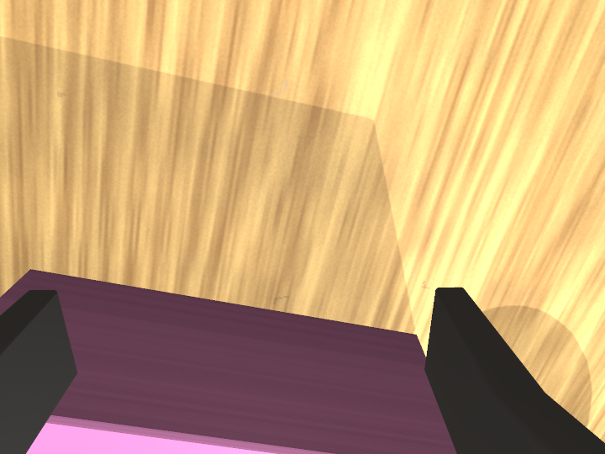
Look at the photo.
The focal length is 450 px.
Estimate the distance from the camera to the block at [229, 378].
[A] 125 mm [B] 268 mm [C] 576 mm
A
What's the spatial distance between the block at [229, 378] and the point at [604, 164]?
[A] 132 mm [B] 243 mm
A
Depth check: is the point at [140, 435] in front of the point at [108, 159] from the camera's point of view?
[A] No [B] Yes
B
